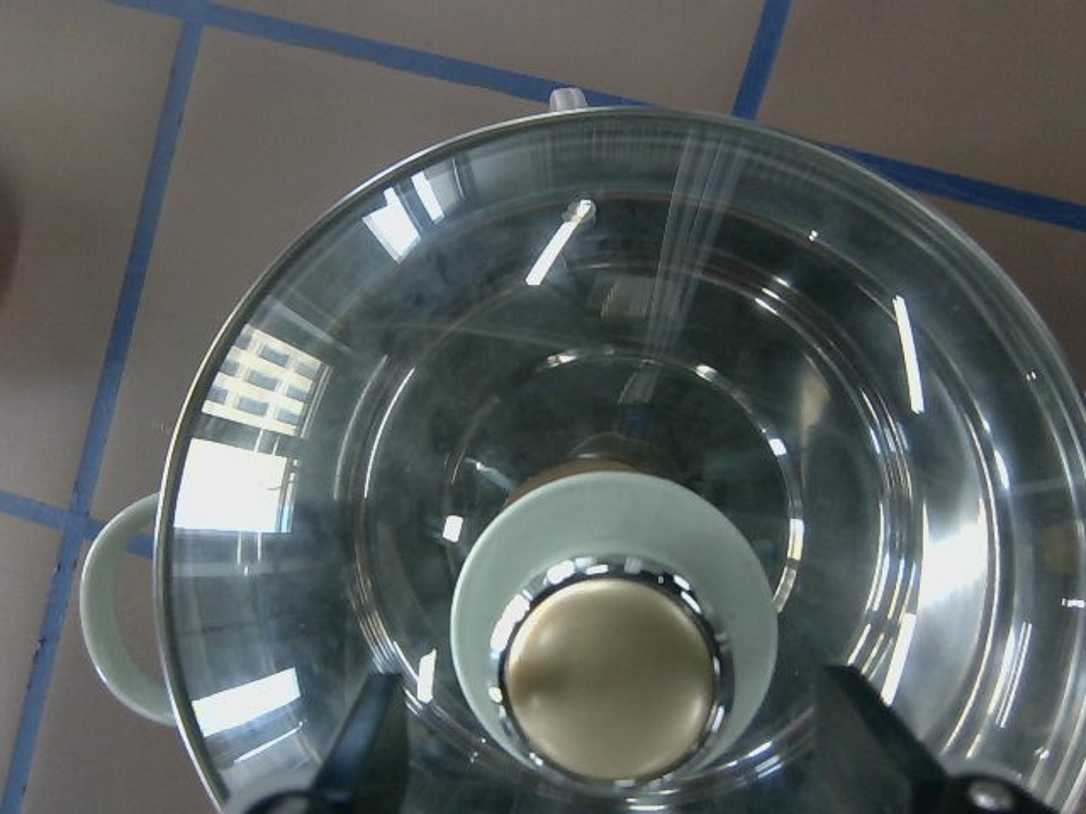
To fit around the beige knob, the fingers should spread 0.038 m.
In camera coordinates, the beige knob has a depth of 0.140 m.
